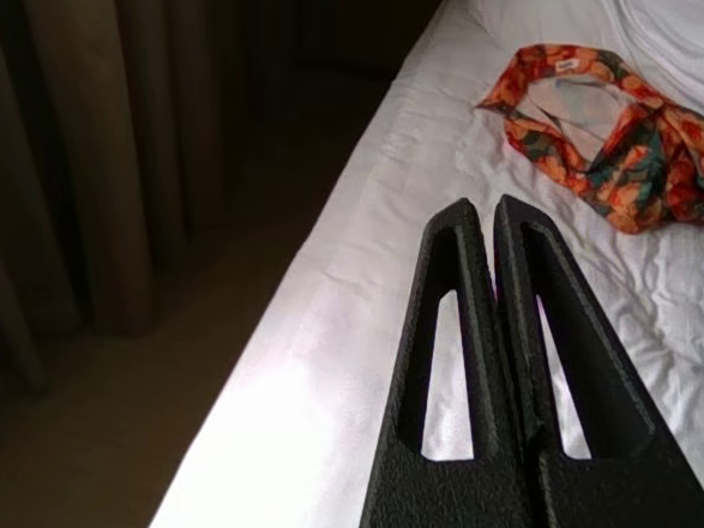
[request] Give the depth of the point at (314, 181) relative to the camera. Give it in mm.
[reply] The point at (314, 181) appears at a camera distance of 2138 mm.
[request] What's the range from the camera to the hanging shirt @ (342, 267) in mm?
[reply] I can't tell, because I don't see any hanging shirt.
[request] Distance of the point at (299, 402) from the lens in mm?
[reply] The camera depth at the point at (299, 402) is 844 mm.
